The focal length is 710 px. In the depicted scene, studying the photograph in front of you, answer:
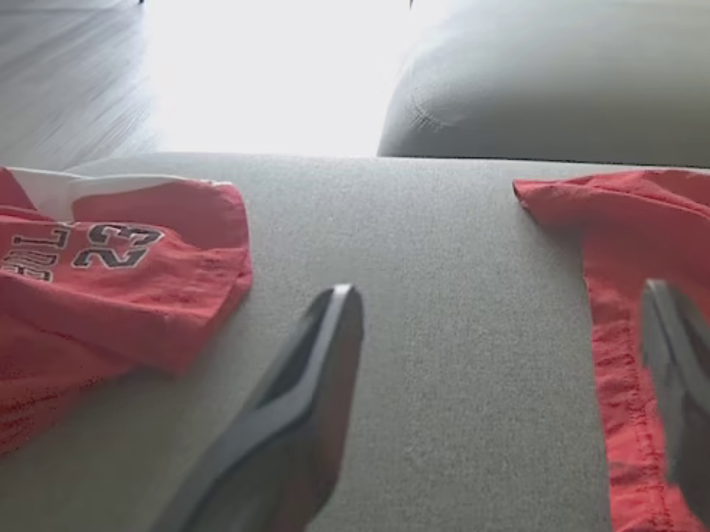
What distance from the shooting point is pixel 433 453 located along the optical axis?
0.267 m

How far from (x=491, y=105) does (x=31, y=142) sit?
1.062 m

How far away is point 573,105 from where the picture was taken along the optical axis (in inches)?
25.73

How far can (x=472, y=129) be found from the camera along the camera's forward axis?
66.3cm

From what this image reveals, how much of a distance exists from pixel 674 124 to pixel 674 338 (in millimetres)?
632

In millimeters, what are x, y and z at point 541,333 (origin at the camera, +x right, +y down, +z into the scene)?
(83, 31, 315)

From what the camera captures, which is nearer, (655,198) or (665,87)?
(655,198)

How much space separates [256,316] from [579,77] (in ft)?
1.596

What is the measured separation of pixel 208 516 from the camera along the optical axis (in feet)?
0.250

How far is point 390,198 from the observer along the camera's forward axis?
437 mm

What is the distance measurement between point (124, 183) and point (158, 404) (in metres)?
0.144

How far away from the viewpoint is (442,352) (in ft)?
1.014

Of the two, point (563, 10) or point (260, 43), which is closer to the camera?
point (563, 10)

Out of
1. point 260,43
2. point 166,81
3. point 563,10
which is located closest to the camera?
point 563,10

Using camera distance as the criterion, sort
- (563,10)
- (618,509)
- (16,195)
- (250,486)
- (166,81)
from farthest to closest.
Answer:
(166,81) → (563,10) → (16,195) → (618,509) → (250,486)

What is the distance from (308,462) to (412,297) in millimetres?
261

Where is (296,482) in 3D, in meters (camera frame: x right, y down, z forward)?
(-0.006, 0.024, 0.083)

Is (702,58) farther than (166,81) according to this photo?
No

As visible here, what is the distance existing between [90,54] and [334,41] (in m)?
0.616

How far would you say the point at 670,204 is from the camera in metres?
0.348

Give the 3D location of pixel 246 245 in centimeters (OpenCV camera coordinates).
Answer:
(-5.2, -1.1, 36.5)

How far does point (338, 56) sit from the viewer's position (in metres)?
1.888

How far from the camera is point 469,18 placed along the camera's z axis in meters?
0.879
